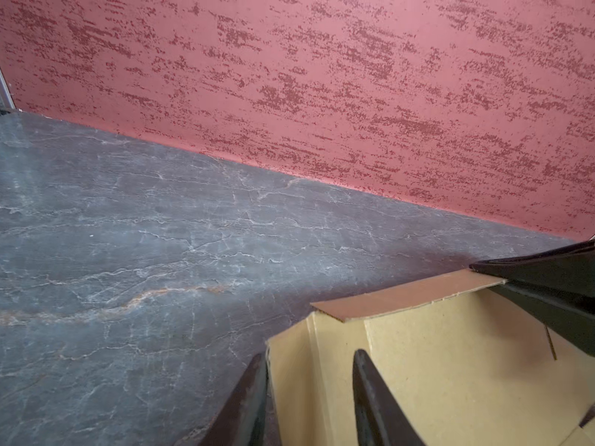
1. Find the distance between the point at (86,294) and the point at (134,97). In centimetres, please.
33.3
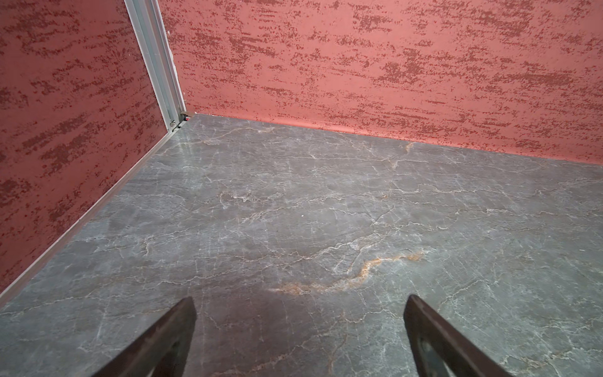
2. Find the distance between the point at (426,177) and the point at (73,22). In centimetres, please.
51.7
